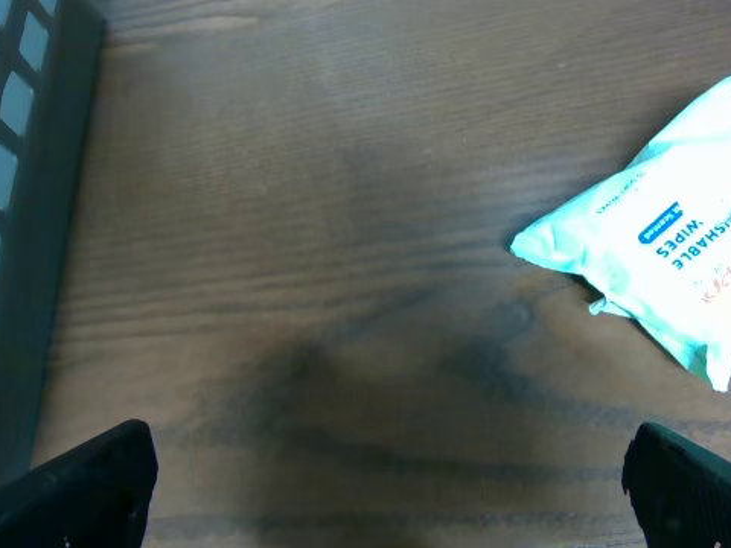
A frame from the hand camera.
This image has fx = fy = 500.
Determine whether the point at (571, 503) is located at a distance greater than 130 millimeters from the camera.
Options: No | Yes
Yes

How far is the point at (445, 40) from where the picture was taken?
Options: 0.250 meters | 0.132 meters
0.250 meters

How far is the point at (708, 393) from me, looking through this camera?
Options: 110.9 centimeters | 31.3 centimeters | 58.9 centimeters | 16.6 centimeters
16.6 centimeters

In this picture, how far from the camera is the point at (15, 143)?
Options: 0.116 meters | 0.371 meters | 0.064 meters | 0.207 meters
0.207 meters

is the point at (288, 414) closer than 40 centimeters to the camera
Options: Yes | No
Yes

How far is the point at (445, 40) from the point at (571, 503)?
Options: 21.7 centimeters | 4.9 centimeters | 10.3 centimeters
21.7 centimeters

